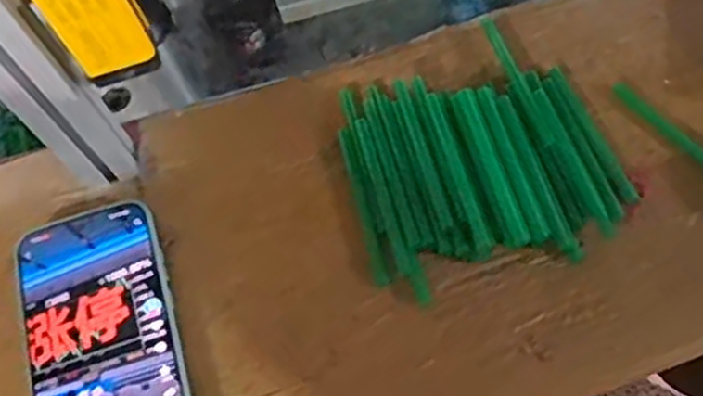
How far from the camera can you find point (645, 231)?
396mm

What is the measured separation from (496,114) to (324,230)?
0.128 metres

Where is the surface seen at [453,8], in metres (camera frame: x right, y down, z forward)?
(0.073, -0.135, 0.488)

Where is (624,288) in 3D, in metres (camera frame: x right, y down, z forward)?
(0.155, 0.052, 0.382)

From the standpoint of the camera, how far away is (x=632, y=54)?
0.448 m

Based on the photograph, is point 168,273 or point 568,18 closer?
point 168,273

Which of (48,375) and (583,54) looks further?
(583,54)

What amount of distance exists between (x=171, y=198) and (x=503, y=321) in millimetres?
212

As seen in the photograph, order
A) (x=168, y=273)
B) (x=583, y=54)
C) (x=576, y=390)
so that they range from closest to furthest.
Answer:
(x=576, y=390), (x=168, y=273), (x=583, y=54)

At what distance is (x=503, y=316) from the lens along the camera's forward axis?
386mm

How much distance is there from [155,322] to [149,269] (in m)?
0.031

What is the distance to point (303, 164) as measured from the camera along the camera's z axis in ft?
1.467

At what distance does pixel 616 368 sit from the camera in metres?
0.366

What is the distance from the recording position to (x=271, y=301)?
0.404m

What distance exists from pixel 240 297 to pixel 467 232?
0.134m

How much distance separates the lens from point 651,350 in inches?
14.46

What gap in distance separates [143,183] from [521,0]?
285 millimetres

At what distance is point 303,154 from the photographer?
451 mm

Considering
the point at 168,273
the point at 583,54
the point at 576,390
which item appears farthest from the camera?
the point at 583,54

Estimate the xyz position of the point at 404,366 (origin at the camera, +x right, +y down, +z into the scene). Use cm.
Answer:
(3.0, 9.3, 38.7)

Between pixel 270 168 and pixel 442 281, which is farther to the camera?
pixel 270 168

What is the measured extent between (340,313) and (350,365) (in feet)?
0.097

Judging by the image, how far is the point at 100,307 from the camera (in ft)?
1.314
